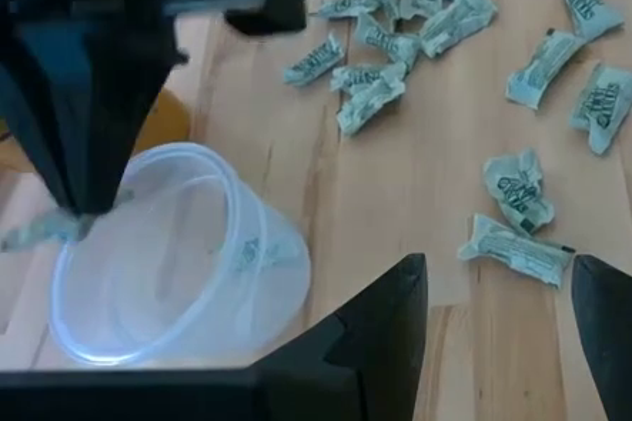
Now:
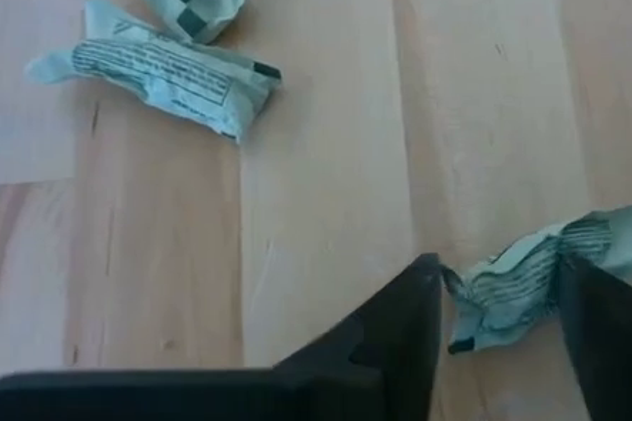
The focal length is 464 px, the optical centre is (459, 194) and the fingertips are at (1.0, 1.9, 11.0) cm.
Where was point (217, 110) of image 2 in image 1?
[549, 272]
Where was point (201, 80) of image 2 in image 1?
[541, 257]
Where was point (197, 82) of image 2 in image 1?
[540, 258]
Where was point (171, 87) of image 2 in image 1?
[527, 261]
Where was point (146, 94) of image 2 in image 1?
[510, 264]
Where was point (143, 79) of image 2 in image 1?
[512, 257]
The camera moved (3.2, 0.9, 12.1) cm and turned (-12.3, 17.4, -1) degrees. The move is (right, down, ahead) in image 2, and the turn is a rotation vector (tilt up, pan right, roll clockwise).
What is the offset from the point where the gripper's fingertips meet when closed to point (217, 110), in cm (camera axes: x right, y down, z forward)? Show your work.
Same point in image 1: (549, 272)
Lens distortion: small
With the camera's turn undone = (549, 272) rotated by (12.3, -17.4, 1) degrees = (406, 171)
Shift in x = 406 - 217 = 189 px
Pixels from centre = 406 - 459 = -53 px
Depth = (focal length · move right - pixels from centre · move ahead) / shift = (464 · 3.2 - (-53) · 12.1) / 189 = (1484.8 - (-641.3)) / 189 = 2126.1 / 189 = 11.2 cm
Right of the camera = (x - centre x) · depth / focal length = (217 - 459) · 11.2 / 464 = -5.8 cm
Down from the camera = (y - centre y) · depth / focal length = (110 - 194) · 11.2 / 464 = -2.0 cm
From the fingertips = (right, down, depth) - fingertips = (-5.8, -2.0, 11.2) - (1.0, 1.9, 11.0) = (-6.8, -3.9, 0.2) cm
Between the fingers? no
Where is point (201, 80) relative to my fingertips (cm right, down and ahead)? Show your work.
Same point in image 1: (541, 257)
Lens distortion: small
With the camera's turn undone = (541, 257) rotated by (12.3, -17.4, 1) degrees = (398, 156)
Shift in x = 398 - 201 = 197 px
Pixels from centre = 398 - 459 = -61 px
Depth = (focal length · move right - pixels from centre · move ahead) / shift = (464 · 3.2 - (-61) · 12.1) / 197 = (1484.8 - (-738.1)) / 197 = 2222.9 / 197 = 11.3 cm
Right of the camera = (x - centre x) · depth / focal length = (201 - 459) · 11.3 / 464 = -6.3 cm
Down from the camera = (y - centre y) · depth / focal length = (80 - 194) · 11.3 / 464 = -2.8 cm
From the fingertips = (right, down, depth) - fingertips = (-6.3, -2.8, 11.3) - (1.0, 1.9, 11.0) = (-7.3, -4.7, 0.3) cm
Between the fingers? no
